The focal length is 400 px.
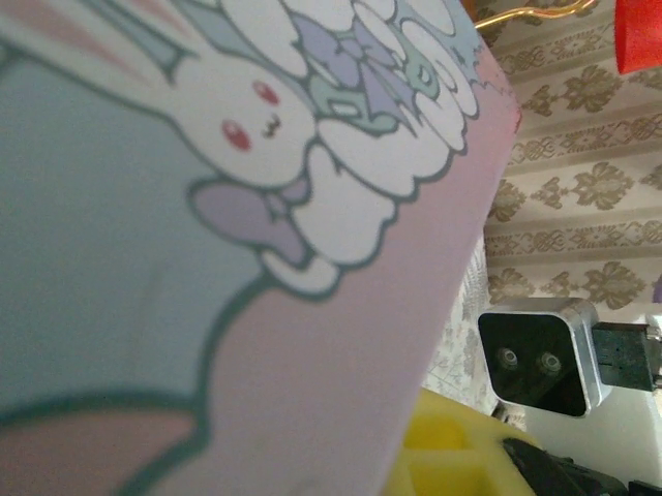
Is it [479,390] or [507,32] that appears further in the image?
[507,32]

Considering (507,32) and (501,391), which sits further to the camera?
(507,32)

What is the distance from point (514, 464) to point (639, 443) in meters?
0.13

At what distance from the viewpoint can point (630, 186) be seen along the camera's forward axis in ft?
1.79

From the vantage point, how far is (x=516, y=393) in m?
0.17

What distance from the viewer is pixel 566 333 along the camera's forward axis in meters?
0.15

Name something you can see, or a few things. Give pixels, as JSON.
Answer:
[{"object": "bunny-print tin", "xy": [156, 206]}]

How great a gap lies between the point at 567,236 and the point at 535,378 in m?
0.50

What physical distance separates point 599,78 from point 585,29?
7.6 centimetres

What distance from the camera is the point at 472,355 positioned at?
0.48 meters

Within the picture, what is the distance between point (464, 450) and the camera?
62mm

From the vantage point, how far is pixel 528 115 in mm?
615

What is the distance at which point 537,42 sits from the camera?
1.997 ft

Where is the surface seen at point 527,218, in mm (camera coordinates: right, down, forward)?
(295, -46, 615)

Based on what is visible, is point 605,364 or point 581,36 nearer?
point 605,364

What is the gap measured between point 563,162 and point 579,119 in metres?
0.07

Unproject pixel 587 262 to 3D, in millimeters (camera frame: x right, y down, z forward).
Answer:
(362, 20, 572)

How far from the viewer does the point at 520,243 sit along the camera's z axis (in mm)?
619
